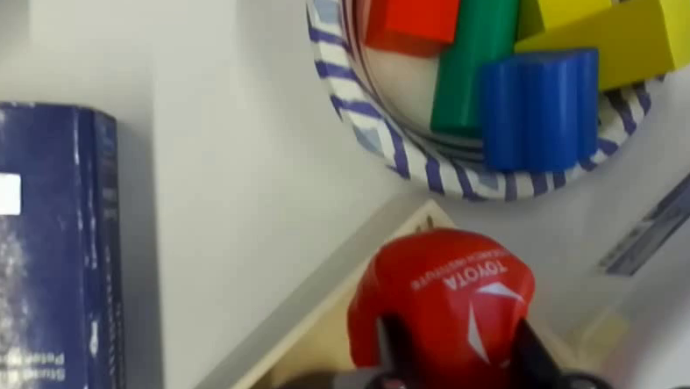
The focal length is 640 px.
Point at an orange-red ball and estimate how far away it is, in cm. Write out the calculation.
Position in the image: (441, 297)
Endpoints: (370, 262), (506, 362)
Size in pixels = √((506 − 370)² + (362 − 262)²) = 169 px
Physical size ≈ 4.2 cm
Depth = focal length × physical size ÷ size in pixels = 640 × 4.2 ÷ 169 = 15.9 cm
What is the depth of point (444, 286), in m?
0.16
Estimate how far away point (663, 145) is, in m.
0.31
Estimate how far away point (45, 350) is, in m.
0.23
